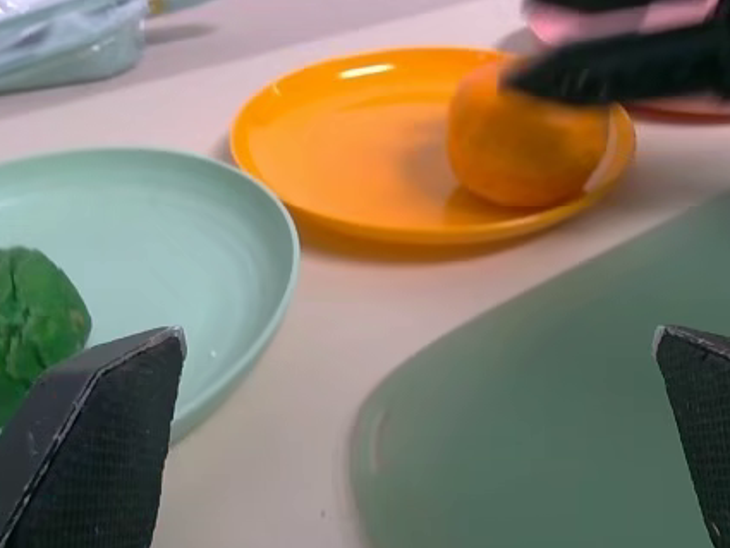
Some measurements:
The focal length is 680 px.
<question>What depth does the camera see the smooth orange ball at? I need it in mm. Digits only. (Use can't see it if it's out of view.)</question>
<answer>276</answer>
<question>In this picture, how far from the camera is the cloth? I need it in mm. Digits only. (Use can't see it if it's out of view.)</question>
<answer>can't see it</answer>
